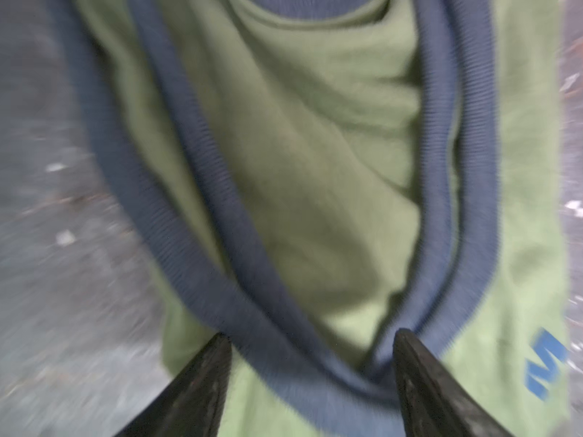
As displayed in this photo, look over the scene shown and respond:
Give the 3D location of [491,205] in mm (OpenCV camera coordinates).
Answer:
(89, -5, 100)

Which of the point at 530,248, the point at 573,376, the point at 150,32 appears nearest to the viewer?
the point at 150,32

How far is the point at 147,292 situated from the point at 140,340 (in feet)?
0.064

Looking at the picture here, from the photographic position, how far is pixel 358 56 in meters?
0.091

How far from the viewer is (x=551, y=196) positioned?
109mm

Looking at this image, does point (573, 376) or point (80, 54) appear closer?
point (80, 54)

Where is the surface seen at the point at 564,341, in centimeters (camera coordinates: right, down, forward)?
(14.9, 6.3, 12.2)

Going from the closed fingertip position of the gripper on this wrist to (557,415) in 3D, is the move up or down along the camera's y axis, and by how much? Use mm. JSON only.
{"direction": "down", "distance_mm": 57}

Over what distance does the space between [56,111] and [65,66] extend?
0.015 meters

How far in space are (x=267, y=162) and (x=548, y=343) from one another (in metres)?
0.169

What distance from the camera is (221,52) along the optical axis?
0.092 meters

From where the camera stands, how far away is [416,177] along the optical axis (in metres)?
0.102

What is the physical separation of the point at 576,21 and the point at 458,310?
0.142m

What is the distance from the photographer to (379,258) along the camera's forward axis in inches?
4.06

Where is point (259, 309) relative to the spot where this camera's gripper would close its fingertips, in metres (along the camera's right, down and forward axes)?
(-0.020, -0.015, 0.004)

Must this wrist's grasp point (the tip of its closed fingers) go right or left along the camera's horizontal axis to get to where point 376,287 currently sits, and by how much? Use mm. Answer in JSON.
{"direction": "right", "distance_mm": 30}

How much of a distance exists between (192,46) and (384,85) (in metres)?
0.075

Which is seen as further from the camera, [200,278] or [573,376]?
[573,376]

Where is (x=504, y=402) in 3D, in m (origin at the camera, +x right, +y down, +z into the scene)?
(0.107, 0.086, 0.115)

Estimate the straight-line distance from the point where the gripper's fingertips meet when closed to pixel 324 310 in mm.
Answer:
16

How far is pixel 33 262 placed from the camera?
101mm

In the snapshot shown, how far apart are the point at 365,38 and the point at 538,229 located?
11.9 centimetres

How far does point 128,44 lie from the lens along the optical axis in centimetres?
9.2

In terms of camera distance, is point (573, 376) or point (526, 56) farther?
point (573, 376)

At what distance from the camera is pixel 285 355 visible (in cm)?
9.8

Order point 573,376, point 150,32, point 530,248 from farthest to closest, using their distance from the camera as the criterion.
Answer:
point 573,376, point 530,248, point 150,32

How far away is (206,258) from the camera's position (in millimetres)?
96
